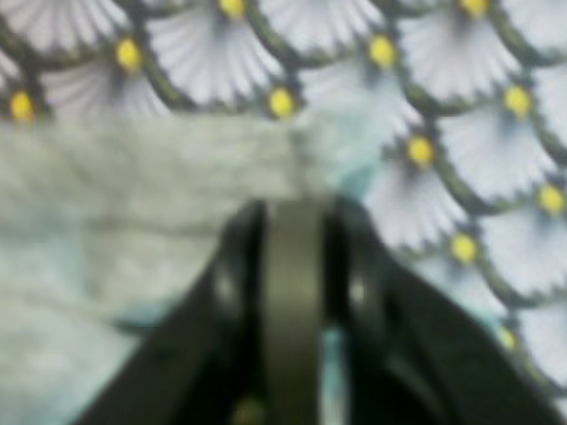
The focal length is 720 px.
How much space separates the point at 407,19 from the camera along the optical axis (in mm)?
190

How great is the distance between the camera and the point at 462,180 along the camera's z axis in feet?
0.628

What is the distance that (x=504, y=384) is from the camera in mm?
76

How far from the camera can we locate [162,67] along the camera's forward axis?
0.609 ft

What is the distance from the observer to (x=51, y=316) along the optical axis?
169 millimetres

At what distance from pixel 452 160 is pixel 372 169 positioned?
22 millimetres

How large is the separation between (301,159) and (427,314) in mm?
102

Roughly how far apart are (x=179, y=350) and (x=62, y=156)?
4.33 inches

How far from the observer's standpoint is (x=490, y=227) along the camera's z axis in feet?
0.631

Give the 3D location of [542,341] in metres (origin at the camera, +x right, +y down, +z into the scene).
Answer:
(0.073, 0.036, 0.194)

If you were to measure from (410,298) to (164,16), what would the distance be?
12.0cm

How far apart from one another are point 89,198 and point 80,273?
1.9cm

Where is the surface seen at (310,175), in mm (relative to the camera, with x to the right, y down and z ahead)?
(7, -9, 187)

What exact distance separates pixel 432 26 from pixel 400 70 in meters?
0.014

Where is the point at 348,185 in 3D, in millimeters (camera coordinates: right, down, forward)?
(17, -7, 188)

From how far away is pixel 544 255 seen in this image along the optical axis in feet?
0.638

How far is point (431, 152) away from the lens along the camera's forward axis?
19.0 centimetres

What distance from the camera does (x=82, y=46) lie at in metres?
0.184
